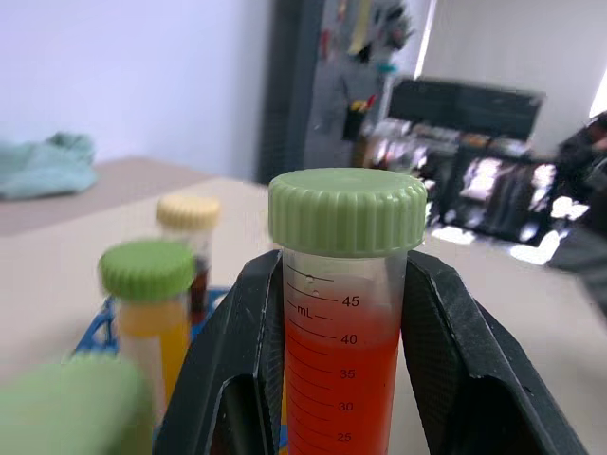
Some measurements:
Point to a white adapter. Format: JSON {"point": null}
